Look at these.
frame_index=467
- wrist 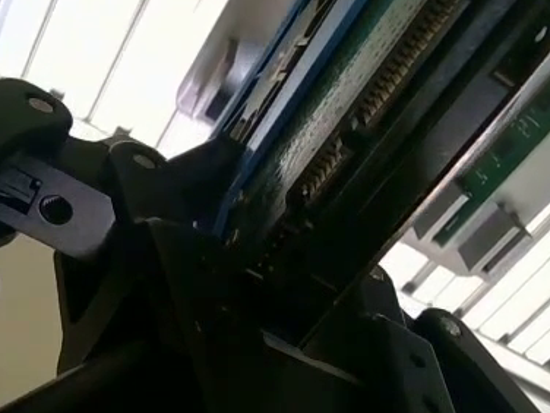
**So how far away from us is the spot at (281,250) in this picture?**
10.7 centimetres

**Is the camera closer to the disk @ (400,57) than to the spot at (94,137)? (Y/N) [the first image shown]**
Y

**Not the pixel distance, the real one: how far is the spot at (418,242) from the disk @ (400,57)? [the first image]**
25.7 centimetres

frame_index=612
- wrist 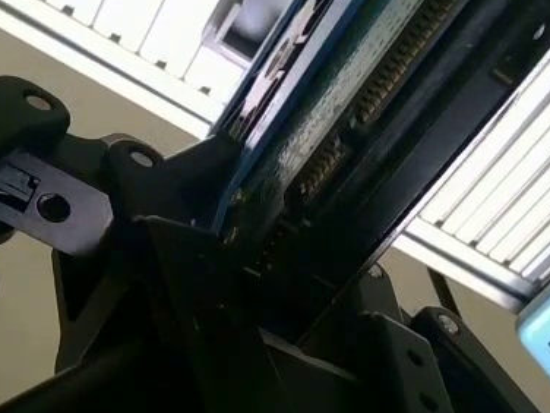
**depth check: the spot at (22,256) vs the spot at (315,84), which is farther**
the spot at (22,256)

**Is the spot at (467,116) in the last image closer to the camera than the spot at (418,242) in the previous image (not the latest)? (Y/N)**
Y

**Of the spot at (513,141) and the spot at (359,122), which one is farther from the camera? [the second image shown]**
the spot at (513,141)

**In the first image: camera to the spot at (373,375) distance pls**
9.7 centimetres

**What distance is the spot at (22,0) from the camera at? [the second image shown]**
42.5 centimetres

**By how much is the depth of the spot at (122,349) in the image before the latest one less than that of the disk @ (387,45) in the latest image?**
2.2 centimetres

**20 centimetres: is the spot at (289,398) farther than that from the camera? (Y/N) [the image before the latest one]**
N

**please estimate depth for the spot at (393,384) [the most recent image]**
9.2 centimetres

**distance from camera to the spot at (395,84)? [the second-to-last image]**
9.9 centimetres

